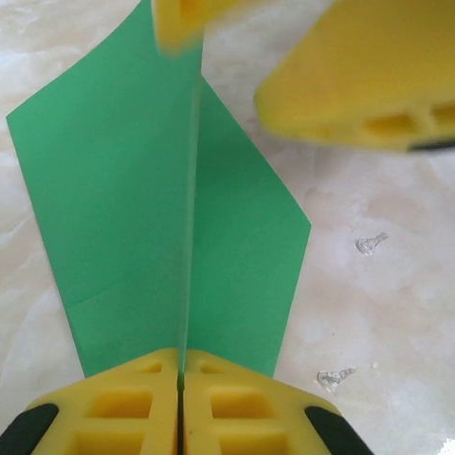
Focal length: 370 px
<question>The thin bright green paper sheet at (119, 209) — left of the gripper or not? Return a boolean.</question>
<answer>true</answer>
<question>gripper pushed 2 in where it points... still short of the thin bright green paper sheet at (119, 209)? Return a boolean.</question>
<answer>true</answer>
